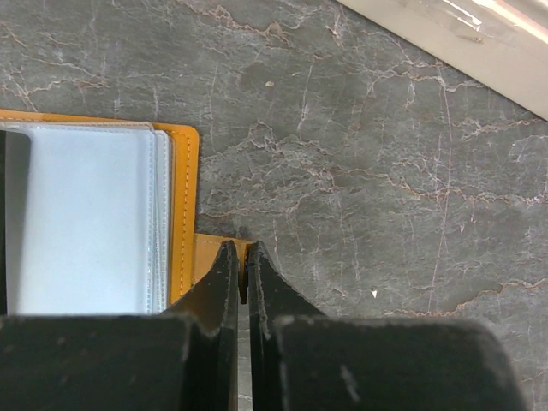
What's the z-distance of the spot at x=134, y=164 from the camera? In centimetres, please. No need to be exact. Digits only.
14
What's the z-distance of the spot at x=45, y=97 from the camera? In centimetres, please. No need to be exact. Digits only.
13
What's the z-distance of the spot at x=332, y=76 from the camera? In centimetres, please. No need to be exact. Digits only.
17
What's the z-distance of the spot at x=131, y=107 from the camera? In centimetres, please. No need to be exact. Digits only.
14
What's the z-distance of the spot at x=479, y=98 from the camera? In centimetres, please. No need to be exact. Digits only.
19
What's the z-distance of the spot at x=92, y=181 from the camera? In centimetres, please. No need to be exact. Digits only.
13
